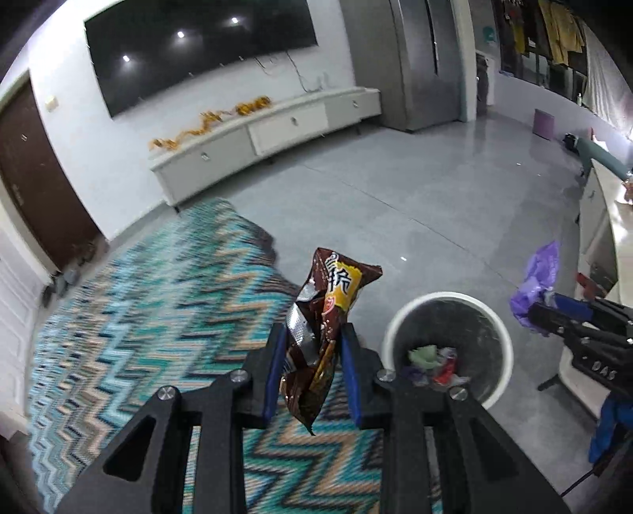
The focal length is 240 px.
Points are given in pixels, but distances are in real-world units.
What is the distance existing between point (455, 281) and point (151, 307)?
32.78 inches

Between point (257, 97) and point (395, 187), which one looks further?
point (257, 97)

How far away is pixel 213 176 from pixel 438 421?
5.111 ft

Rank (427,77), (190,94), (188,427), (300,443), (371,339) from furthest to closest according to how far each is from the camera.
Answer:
(427,77)
(190,94)
(371,339)
(300,443)
(188,427)

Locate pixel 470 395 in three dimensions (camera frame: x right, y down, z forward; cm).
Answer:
(5.2, 4.3, 6.0)

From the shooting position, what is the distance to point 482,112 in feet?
7.226

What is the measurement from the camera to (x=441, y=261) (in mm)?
793

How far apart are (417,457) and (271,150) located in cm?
167.0

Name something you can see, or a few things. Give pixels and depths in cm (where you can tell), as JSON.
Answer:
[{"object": "white counter", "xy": [617, 221]}, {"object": "purple wrapper", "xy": [538, 280]}, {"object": "bin", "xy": [399, 316], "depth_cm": 40.8}]

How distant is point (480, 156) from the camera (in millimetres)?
1322

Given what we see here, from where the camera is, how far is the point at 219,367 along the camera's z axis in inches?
7.20

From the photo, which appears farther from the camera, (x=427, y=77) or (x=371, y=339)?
(x=427, y=77)

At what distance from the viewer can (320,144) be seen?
1.721 metres

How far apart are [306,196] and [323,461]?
3.988 feet

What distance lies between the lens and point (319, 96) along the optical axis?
1448mm

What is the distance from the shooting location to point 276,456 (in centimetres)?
12.7

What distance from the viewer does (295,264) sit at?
914 millimetres

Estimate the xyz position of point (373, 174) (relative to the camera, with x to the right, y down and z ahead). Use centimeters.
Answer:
(34.2, -52.7, 128.9)
